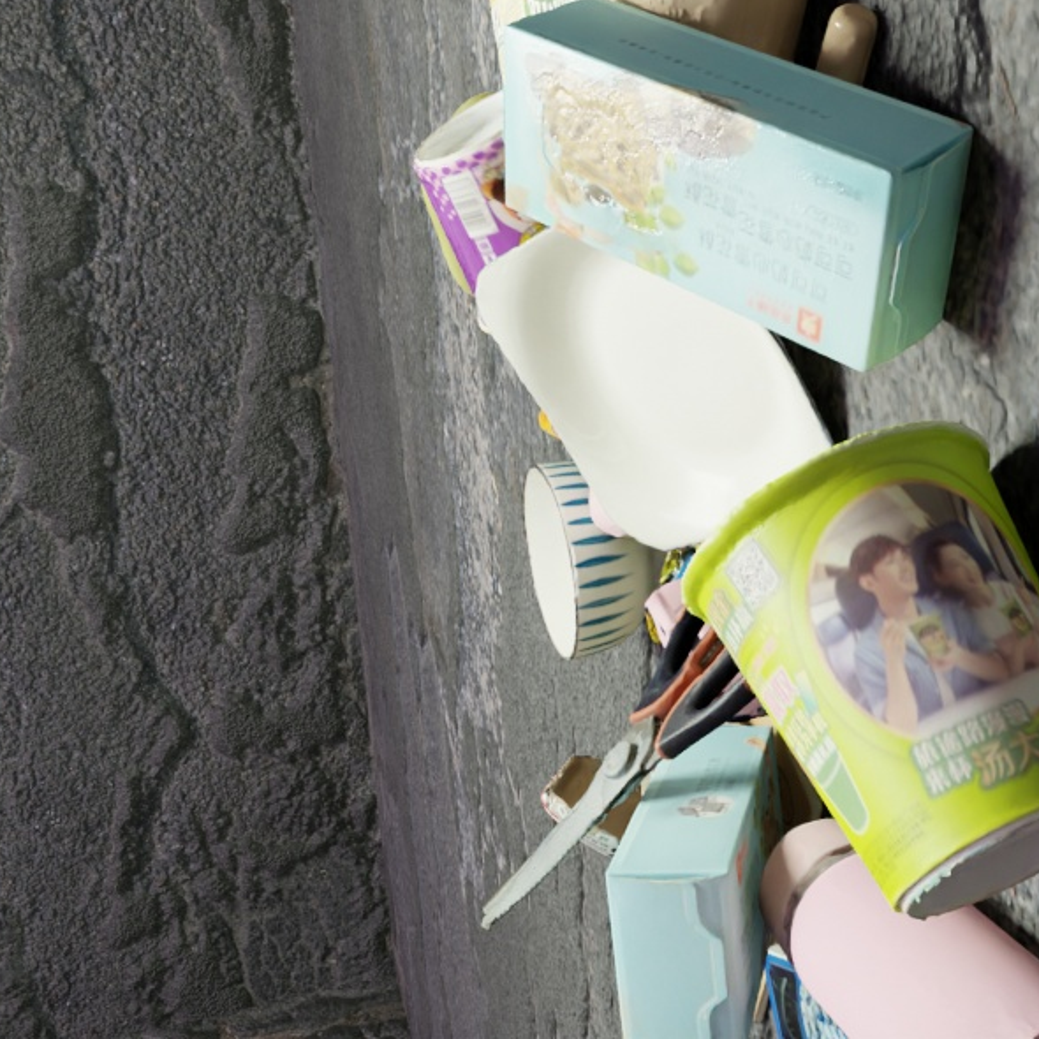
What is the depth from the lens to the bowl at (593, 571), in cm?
95.1
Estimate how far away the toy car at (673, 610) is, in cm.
75.9
